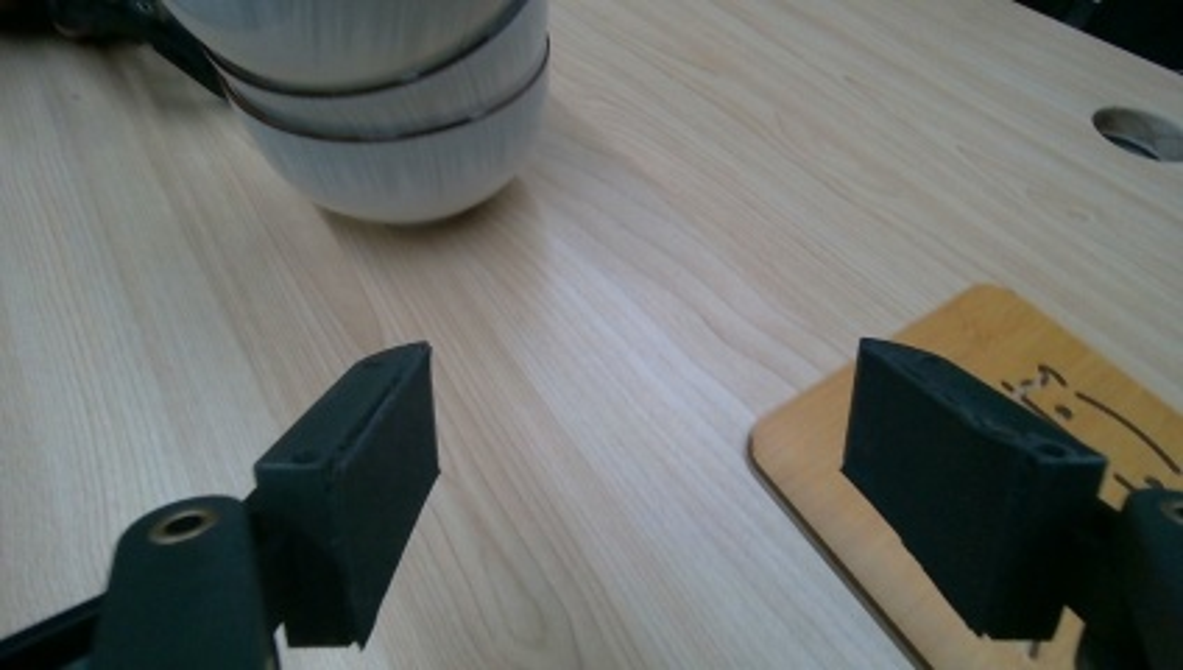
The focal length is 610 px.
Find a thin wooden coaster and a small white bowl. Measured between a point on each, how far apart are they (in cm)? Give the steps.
Thin wooden coaster: at (989, 330), depth ≈ 23.0 cm
Small white bowl: at (397, 180), depth ≈ 19.6 cm
Gap in the image plane ≈ 22.1 cm
Depth gap = 23.0 - 19.6 = 3.4 cm
Distance = √(gap in the image plane² + depth gap²) = √(22.1² + 3.4²) = 22.4 cm
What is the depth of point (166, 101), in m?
0.293
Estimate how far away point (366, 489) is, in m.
0.073
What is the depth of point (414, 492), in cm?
8.8
